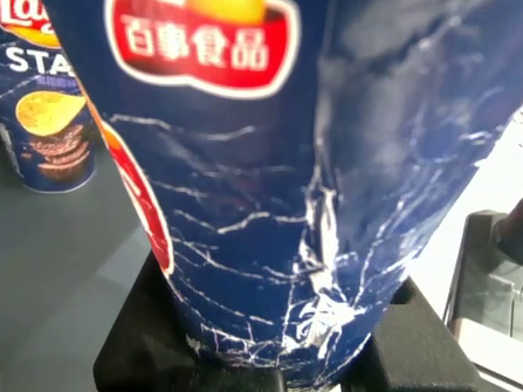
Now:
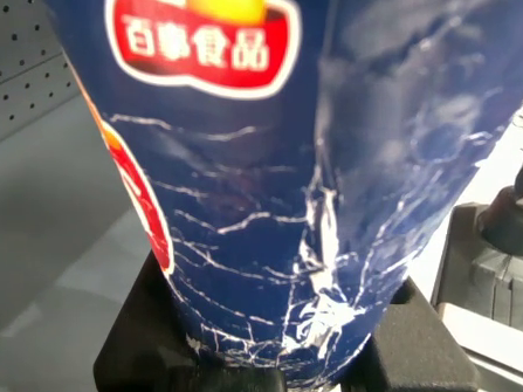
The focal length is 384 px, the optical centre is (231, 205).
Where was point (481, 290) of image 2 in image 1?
[498, 305]
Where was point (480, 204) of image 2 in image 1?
[496, 212]
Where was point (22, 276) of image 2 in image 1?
[22, 302]
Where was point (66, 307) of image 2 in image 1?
[71, 337]
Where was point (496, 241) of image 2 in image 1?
[513, 253]
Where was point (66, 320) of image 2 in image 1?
[71, 353]
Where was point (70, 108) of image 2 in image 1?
hidden
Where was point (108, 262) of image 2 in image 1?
[116, 285]
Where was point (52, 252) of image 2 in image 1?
[54, 273]
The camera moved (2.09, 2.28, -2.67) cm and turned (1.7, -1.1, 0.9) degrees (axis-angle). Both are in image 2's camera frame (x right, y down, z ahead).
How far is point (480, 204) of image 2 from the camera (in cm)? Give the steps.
Same point in image 1: (496, 212)
Lens distortion: small
Corrected for the turn = (496, 212) rotated by (-1.7, 1.1, -0.9) degrees = (507, 219)
Parallax in x = 507 - 480 = 27 px
Pixels from centre = 507 - 231 = 276 px
Depth = (focal length · move right - pixels from centre · move ahead) / parallax = (384 · 2.09 - 276 · (-2.67)) / 27 = (802.56 - (-736.92)) / 27 = 1539.48 / 27 = 57.0 cm
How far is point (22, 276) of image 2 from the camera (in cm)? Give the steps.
Same point in image 1: (22, 302)
Lens distortion: small
Corrected for the turn = (22, 302) rotated by (-1.7, 1.1, -0.9) degrees = (31, 316)
Parallax in y = 316 - 276 = 40 px
Pixels from centre = 316 - 205 = 111 px
Depth = (focal length · move down - pixels from centre · move ahead) / parallax = (384 · 2.28 - 111 · (-2.67)) / 40 = (875.52 - (-296.37)) / 40 = 1171.89 / 40 = 29.3 cm
